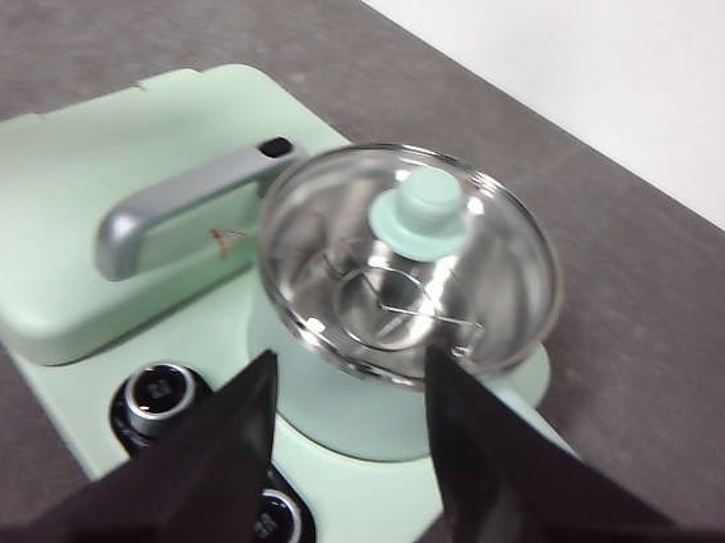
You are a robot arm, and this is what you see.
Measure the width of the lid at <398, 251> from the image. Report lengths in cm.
15.4 centimetres
